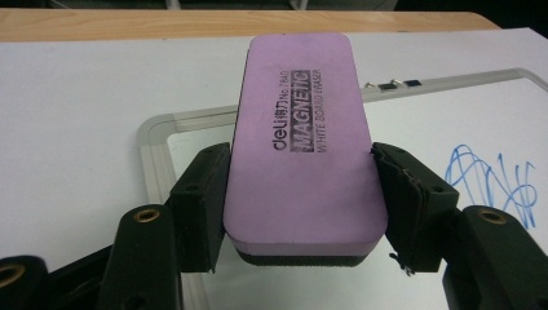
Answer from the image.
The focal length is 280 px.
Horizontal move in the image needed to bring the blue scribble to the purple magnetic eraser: left.
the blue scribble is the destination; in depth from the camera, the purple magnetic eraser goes farther
